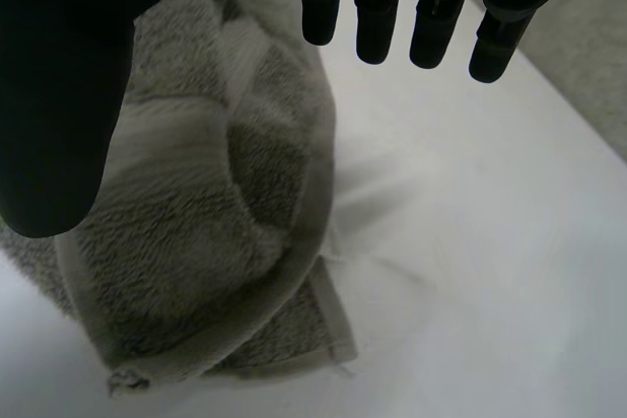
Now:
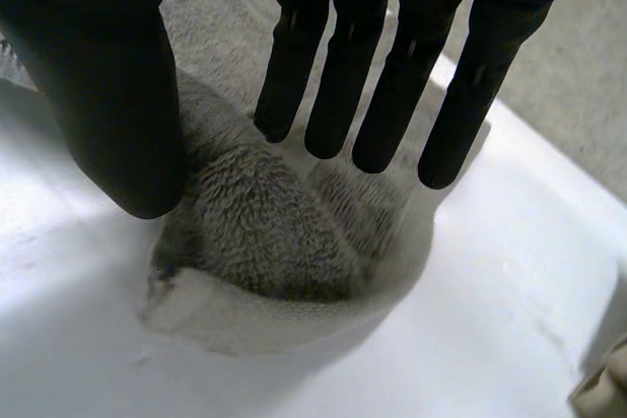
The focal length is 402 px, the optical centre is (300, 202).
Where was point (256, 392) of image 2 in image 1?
out of view
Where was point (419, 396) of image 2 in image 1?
out of view
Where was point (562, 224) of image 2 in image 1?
out of view
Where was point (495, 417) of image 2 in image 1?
out of view
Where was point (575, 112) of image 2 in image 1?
out of view
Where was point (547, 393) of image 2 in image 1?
out of view
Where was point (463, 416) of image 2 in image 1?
out of view
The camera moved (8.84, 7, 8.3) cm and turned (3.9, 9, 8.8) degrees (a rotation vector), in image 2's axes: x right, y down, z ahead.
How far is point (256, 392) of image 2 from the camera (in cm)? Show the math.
Same point in image 1: out of view, so can't triangulate
Depth ≈ 11.6 cm
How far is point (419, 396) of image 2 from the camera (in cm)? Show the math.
Same point in image 1: out of view, so can't triangulate
Depth ≈ 14.3 cm
